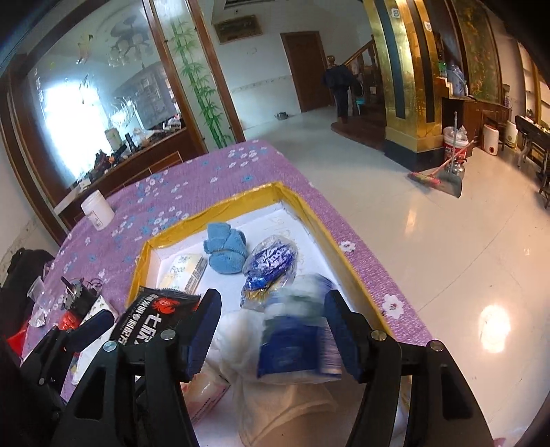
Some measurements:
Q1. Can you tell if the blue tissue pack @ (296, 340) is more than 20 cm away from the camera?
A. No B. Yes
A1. A

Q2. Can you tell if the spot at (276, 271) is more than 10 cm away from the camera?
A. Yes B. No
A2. A

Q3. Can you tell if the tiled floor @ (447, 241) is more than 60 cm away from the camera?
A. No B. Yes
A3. B

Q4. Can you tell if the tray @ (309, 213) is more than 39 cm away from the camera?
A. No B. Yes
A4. A

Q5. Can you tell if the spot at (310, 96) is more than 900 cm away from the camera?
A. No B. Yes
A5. A

